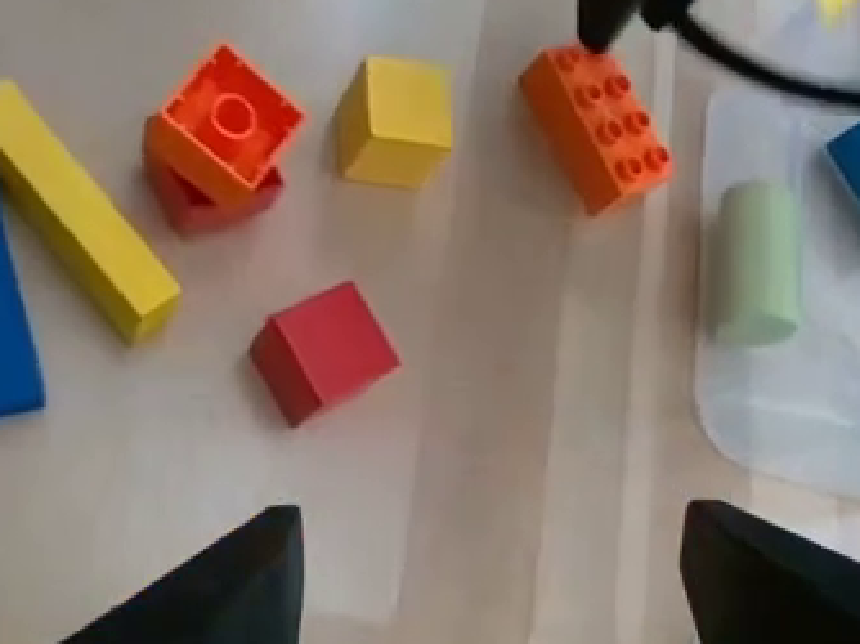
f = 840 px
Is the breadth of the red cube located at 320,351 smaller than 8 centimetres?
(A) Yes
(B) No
(A) Yes
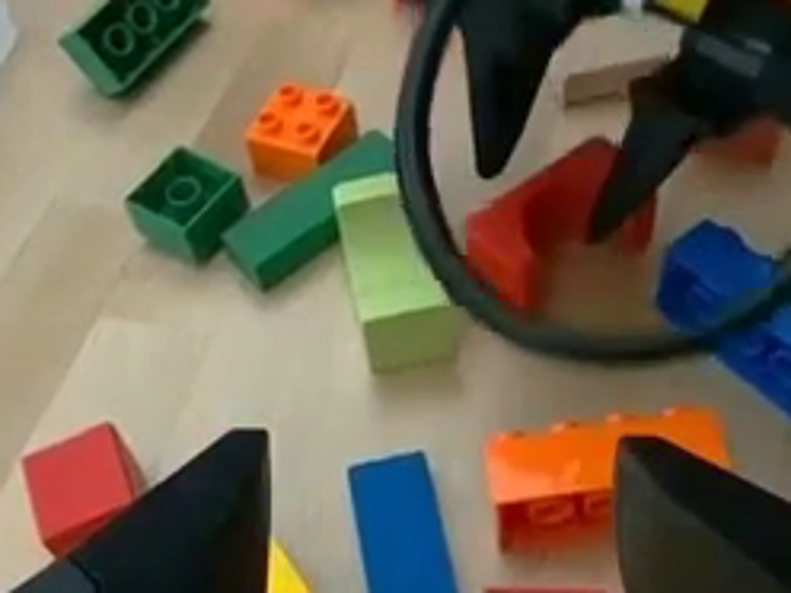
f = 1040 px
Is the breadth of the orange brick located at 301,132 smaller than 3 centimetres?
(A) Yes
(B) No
(B) No
